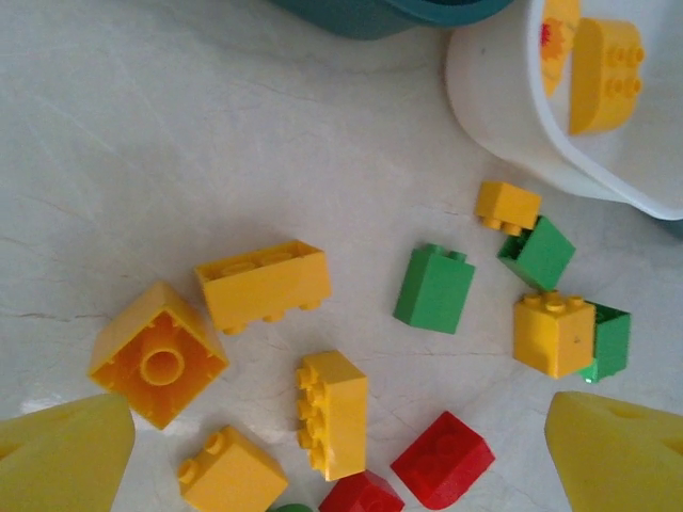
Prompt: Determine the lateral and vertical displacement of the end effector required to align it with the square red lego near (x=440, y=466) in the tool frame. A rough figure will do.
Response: Right: 2 in, down: 5 in

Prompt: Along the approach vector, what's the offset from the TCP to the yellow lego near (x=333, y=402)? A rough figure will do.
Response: 3 in

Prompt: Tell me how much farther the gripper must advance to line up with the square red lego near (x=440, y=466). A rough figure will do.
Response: 3 in

